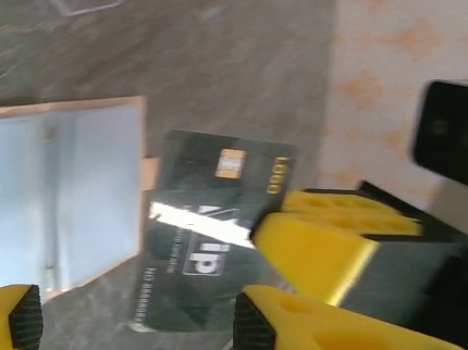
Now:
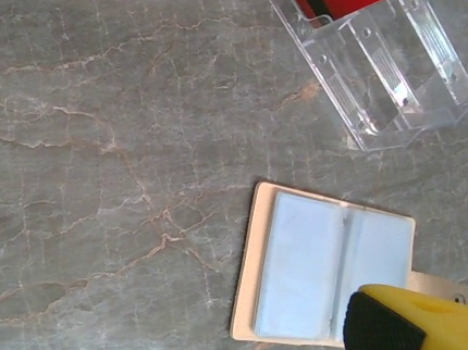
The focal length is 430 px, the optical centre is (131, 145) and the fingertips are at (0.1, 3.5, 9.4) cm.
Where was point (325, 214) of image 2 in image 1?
[17, 134]
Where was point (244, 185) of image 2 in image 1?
out of view
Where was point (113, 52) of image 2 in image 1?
out of view
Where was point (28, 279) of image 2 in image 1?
out of view
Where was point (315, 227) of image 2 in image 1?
[0, 158]
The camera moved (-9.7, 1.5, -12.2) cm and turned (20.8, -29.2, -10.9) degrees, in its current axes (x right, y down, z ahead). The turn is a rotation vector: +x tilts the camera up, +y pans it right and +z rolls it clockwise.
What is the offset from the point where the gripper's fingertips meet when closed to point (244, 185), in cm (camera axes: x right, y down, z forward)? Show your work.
Match in image 1: out of view, so can't triangulate
Depth by eye ≈ 28.8 cm
Right of the camera = (x - centre x) × depth / focal length = (244 - 131) × 28.8 / 430 = 7.6 cm
Down from the camera = (y - centre y) × depth / focal length = (185 - 145) × 28.8 / 430 = 2.7 cm
From the fingertips = (right, down, depth) - fingertips = (7.6, 2.7, 28.8) - (0.1, 3.5, 9.4) = (7.5, -0.8, 19.4) cm
Would closing now pinch that exact spot? no
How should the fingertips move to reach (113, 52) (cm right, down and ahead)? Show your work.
Match in image 1: out of view, so can't triangulate
Depth by eye ≈ 25.7 cm
Right of the camera = (x - centre x) × depth / focal length = (113 - 131) × 25.7 / 430 = -1.1 cm
Down from the camera = (y - centre y) × depth / focal length = (52 - 145) × 25.7 / 430 = -5.6 cm
From the fingertips = (right, down, depth) - fingertips = (-1.1, -5.6, 25.7) - (0.1, 3.5, 9.4) = (-1.2, -9.1, 16.3) cm
Would closing now pinch that exact spot? no
